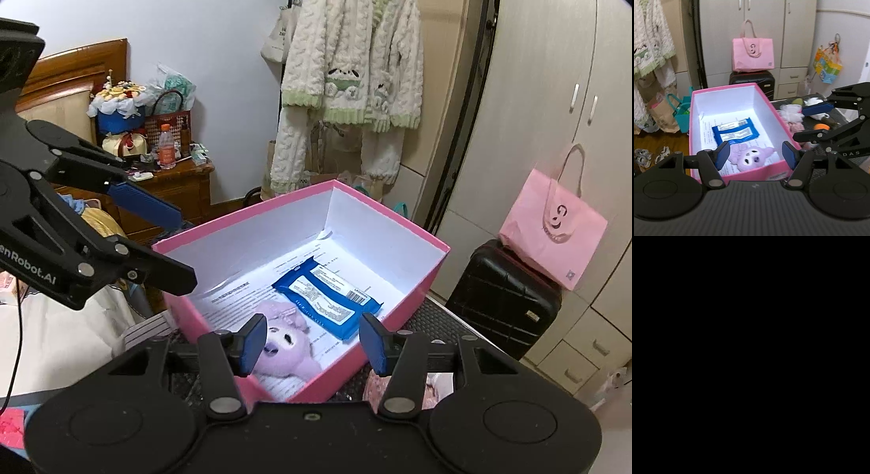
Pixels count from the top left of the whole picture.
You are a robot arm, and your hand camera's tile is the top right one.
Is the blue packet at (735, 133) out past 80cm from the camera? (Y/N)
N.
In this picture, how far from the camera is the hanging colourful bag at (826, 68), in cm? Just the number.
89.3
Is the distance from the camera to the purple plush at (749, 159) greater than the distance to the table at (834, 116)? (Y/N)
N.
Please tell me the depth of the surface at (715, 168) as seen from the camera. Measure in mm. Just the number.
77
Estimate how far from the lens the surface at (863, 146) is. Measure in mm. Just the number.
100
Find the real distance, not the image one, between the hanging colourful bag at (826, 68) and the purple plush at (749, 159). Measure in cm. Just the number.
96.5
